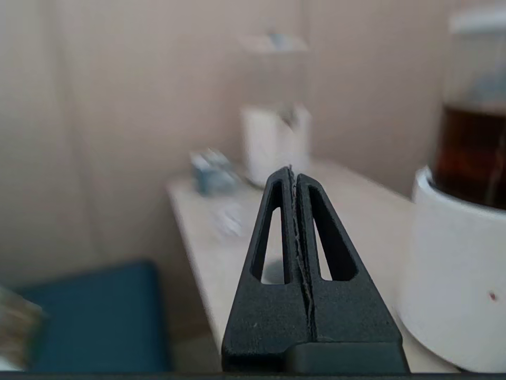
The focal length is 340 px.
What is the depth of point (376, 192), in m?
1.11
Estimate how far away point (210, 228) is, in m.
0.89
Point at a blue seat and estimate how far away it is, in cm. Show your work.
Position in the image: (103, 331)
Edge pixels: (41, 331), (162, 315)
Span in pixels = √((162 − 41)² + (331 − 315)²) = 122 px
Actual span ≈ 34.1 cm
Depth = focal length × actual span / span in pixels = 340 × 34.1 / 122 = 95.0 cm
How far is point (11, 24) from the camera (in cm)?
93.7
